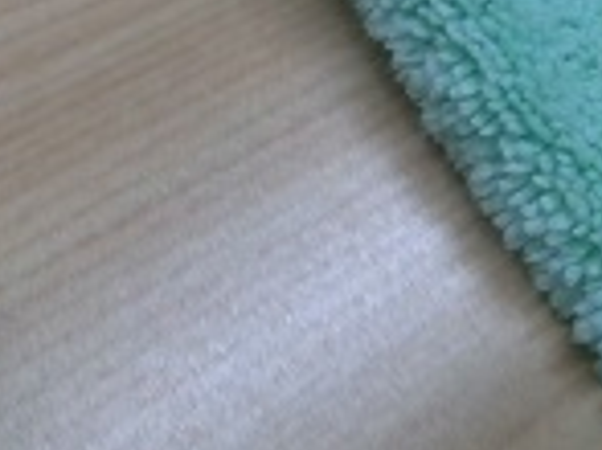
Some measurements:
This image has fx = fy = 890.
Q1. How far is the spot at x=47, y=386 from where the picture was taken?
A1. 9.7 centimetres

Q2. Which one is deeper in the image, the spot at x=83, y=378 or the spot at x=67, y=42?
A2. The spot at x=67, y=42

Q3. Where along the depth axis is the spot at x=108, y=300, counting from the camera?
A3. 10.2 centimetres

Q4. Quick one: depth of the spot at x=444, y=292?
A4. 10.7 centimetres

Q5. Quick check: how far is the spot at x=67, y=42 from the spot at x=247, y=419?
A5. 5.7 centimetres

Q6. Find the distance between the spot at x=247, y=419 and the camera.
A6. 9.7 centimetres

